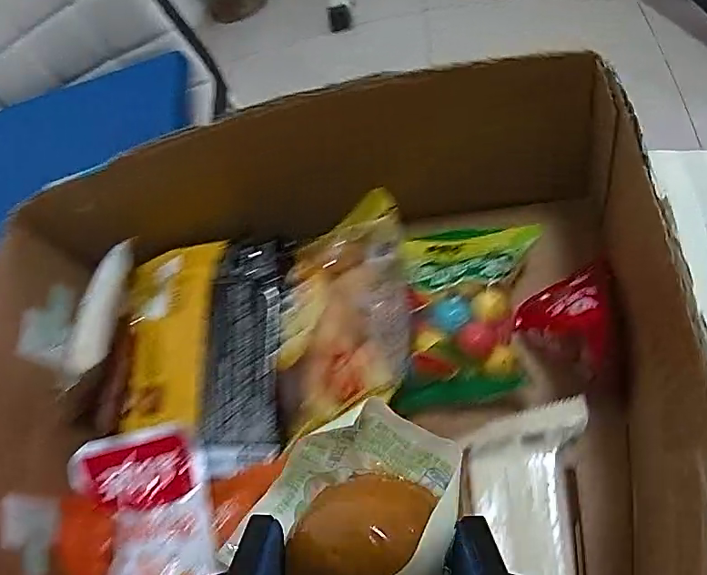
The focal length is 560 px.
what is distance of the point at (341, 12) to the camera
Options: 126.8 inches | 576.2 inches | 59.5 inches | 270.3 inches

59.5 inches

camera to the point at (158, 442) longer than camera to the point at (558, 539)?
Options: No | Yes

Yes

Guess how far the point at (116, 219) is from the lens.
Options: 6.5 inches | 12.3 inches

12.3 inches

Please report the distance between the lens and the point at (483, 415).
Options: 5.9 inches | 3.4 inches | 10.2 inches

10.2 inches

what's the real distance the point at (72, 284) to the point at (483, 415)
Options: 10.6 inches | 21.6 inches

10.6 inches

